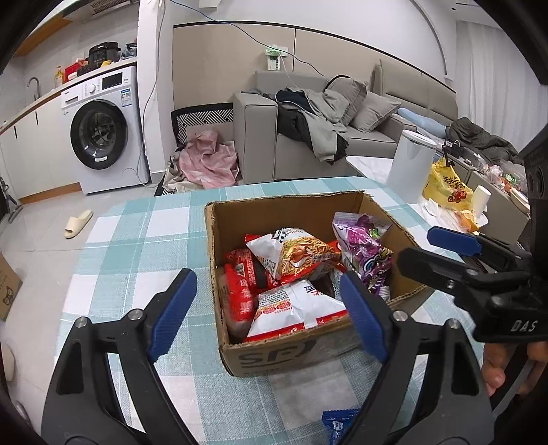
Q1. Along the viewing direction, how far away is the purple bag (inches)? Just the number.
A1. 7.8

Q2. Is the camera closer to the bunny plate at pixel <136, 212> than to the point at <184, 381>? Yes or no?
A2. not in frame

Q3. The point at <265, 152> or the point at <245, 317>: which one is nearer the camera?
A3. point at <245, 317>

Q4. Quick one: depth of the yellow bag at pixel <445, 188> (inches)? Just the number.
A4. 27.1

Q5. Find the open cardboard box. Give the pixel, then the depth in inches.
A5. <274, 353>, 5.3 inches

Q6. Please determine whether the point at <374, 223> is closer to the camera than the point at <423, 89>. Yes or no?
A6. yes

